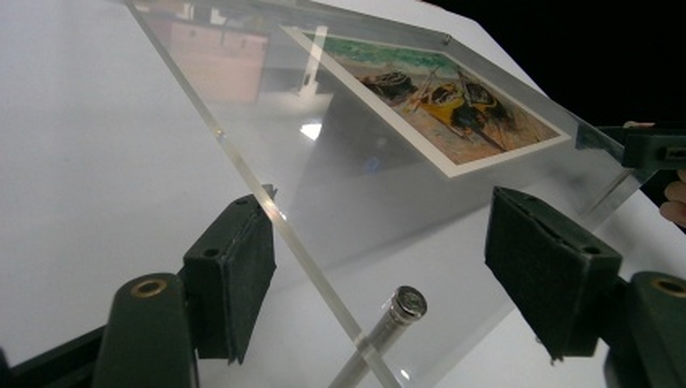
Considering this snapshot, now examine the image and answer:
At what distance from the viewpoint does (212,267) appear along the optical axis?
65 millimetres

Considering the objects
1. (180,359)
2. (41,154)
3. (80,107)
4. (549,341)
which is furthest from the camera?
(80,107)

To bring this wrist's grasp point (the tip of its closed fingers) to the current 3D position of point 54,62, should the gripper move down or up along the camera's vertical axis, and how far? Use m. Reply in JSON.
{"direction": "up", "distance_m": 0.073}

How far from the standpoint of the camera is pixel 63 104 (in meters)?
0.161

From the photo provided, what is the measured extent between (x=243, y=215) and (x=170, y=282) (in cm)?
2.3

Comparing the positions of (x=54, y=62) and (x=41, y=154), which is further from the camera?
(x=54, y=62)

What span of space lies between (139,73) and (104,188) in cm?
8.2

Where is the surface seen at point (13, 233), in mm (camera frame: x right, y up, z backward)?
(-114, -14, -120)

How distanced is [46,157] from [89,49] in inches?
3.17

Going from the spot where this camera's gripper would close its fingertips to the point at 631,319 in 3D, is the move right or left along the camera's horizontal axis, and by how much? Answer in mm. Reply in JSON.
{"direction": "right", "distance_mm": 41}

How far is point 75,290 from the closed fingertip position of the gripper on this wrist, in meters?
0.104

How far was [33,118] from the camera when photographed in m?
0.149

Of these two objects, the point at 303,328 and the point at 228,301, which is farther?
the point at 303,328

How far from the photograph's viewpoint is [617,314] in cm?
6.6

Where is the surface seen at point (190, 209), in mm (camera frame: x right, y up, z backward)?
(-68, -7, -156)

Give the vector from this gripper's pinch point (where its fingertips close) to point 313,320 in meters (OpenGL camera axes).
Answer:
(-0.022, -0.046, -0.035)

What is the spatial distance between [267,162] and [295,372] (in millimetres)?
81

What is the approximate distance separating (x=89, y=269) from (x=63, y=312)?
1.6 centimetres

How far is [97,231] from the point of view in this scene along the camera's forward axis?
5.27 inches

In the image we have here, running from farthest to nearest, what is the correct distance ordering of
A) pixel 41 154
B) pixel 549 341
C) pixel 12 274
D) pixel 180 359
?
pixel 41 154, pixel 12 274, pixel 549 341, pixel 180 359

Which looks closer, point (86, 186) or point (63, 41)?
point (86, 186)

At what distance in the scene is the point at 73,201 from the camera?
0.449ft

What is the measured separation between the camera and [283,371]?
0.130 meters

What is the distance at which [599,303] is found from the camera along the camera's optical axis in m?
0.069

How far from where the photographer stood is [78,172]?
0.475 ft

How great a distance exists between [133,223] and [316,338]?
88 millimetres

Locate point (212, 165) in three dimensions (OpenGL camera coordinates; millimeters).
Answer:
(-66, 14, -177)
